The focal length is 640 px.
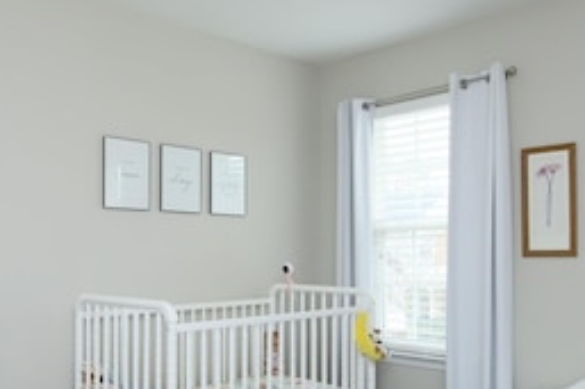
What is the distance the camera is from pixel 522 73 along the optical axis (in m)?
3.52

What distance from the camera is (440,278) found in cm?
377

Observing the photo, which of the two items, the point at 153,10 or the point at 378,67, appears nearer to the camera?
the point at 153,10

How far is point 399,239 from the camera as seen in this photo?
156 inches

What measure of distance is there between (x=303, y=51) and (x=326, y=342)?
71.5 inches

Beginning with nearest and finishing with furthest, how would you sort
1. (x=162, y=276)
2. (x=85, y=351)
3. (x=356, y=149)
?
(x=85, y=351) < (x=162, y=276) < (x=356, y=149)

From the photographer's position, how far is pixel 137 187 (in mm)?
3193

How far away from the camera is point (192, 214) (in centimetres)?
349

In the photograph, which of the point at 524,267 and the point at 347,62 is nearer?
the point at 524,267

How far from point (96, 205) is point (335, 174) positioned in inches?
67.0

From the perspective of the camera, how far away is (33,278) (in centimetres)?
272

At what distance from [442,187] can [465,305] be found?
27.5 inches

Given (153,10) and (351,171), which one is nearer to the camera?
(153,10)

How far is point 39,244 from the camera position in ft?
9.06

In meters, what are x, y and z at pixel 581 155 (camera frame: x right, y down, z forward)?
(1.36, -0.16, 3.32)

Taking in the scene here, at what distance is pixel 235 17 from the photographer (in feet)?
11.3

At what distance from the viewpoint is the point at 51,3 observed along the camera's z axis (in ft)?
9.56

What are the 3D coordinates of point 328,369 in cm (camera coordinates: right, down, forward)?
(20, 102, 366)

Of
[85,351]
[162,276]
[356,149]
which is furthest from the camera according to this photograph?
[356,149]

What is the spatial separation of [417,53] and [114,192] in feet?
6.39

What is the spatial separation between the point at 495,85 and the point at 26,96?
2.31 metres

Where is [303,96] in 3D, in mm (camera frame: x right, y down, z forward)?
(50, -615, 4287)

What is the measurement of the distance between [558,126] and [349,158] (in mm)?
1155
